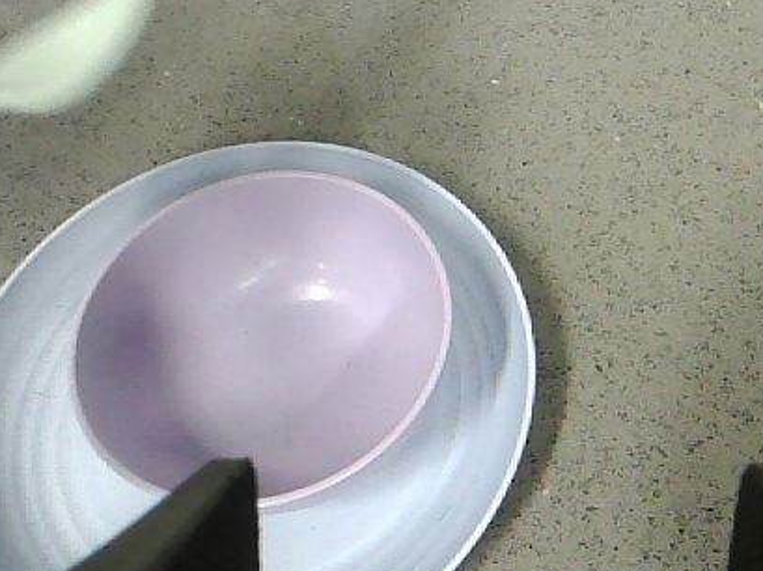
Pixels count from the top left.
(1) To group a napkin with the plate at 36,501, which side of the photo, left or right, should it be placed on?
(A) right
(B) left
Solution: B
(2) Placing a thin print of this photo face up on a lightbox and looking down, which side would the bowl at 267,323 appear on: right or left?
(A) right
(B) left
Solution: B
